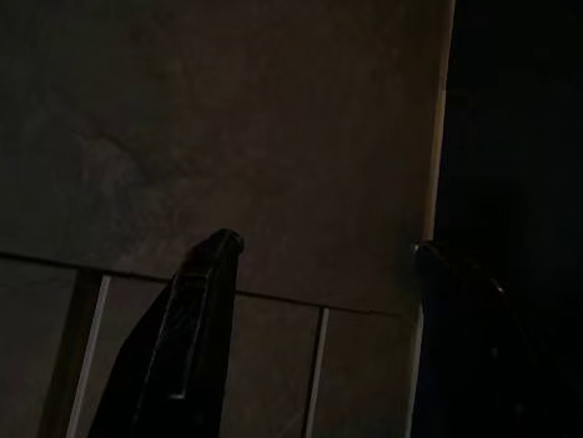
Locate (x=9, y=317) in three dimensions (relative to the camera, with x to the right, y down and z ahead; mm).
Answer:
(-133, 46, 242)

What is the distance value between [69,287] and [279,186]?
0.195 m

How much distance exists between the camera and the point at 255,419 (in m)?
0.407

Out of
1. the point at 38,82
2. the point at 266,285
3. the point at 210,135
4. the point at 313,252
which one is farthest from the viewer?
the point at 313,252

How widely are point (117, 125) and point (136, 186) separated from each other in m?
0.037

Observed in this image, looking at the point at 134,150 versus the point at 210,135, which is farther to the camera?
the point at 210,135

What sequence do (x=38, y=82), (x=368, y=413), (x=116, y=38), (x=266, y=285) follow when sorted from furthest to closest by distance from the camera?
(x=368, y=413) → (x=266, y=285) → (x=116, y=38) → (x=38, y=82)

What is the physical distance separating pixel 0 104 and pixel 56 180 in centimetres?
4.4

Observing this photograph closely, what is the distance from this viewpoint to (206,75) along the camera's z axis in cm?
34.2

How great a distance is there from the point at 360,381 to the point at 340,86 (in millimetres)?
313

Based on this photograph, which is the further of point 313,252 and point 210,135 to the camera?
point 313,252

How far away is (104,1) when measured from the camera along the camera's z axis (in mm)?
273

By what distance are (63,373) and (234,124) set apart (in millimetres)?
195

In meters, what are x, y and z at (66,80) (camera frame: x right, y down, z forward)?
(-0.115, -0.071, 0.257)

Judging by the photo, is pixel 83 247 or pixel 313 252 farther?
pixel 313 252

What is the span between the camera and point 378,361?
0.602 metres

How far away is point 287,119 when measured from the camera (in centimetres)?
42.5

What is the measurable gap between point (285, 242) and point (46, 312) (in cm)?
20.9

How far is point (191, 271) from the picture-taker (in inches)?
3.53

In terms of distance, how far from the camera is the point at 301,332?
458 millimetres

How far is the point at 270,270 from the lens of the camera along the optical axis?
41.4 centimetres

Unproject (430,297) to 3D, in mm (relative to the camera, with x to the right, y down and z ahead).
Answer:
(28, 16, 105)

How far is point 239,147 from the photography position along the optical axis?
374mm
